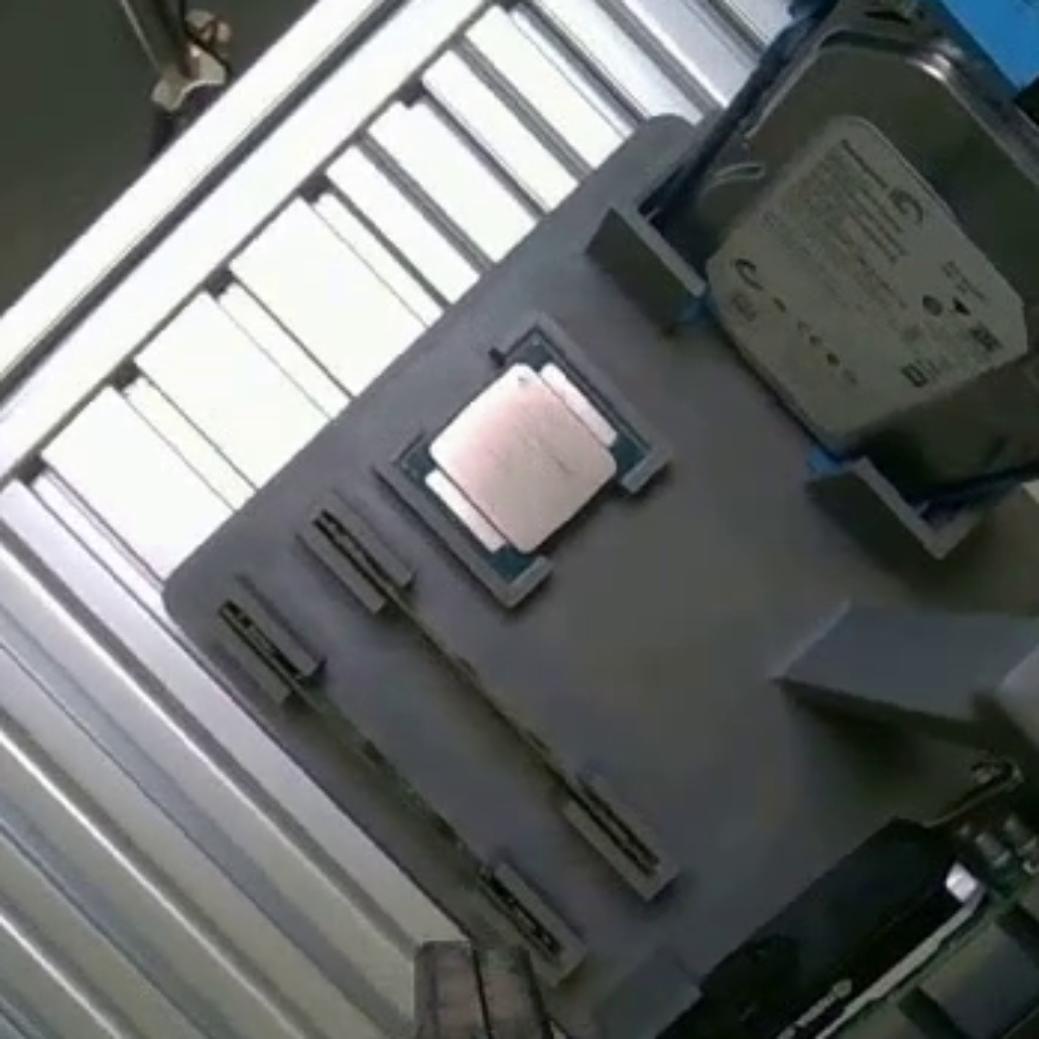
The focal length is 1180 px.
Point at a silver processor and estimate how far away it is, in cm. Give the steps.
Pixel: (531, 459)
Endpoints: (461, 520), (585, 396)
Size in pixels = √((585 − 461)² + (520 − 396)²) = 175 px
Real size ≈ 4.9 cm
Distance = focal length × real size / size in pixels = 1180 × 4.9 / 175 = 33.0 cm
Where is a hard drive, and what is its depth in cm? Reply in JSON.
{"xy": [972, 257], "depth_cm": 22.1}
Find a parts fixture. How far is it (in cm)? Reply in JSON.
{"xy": [704, 674], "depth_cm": 34.4}
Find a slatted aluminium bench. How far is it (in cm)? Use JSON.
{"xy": [171, 418], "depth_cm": 35.6}
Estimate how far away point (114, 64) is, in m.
1.190
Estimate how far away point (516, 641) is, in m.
0.344
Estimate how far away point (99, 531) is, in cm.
35.7
